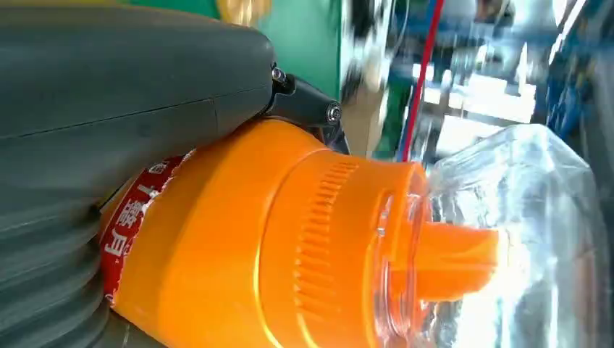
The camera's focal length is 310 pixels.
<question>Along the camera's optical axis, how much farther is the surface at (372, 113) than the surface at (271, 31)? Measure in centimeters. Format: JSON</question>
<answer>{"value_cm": 45.9}</answer>
